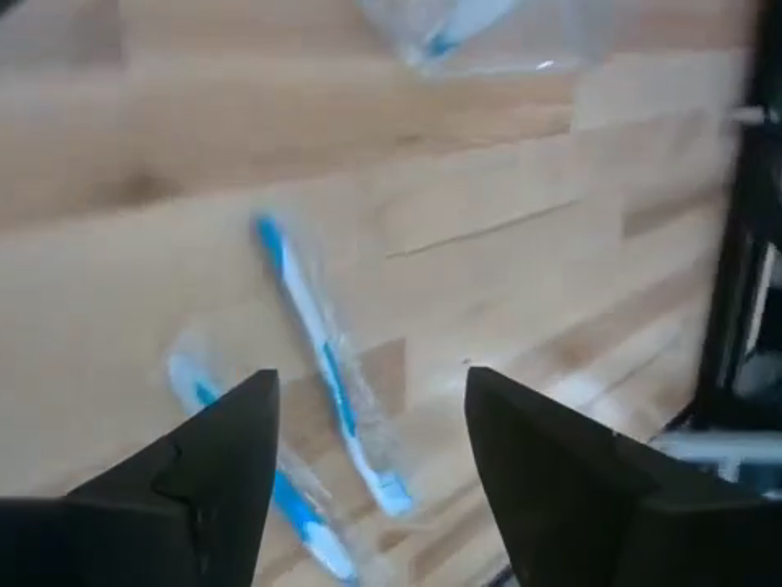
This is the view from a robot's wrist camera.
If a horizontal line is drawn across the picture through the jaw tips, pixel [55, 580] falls below it.
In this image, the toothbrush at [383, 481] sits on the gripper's right.
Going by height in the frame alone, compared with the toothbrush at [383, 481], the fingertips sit higher.
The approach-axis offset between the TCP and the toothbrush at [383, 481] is 0.145 meters.
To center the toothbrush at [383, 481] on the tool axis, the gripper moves 0.019 meters to the right and 0.140 meters down.
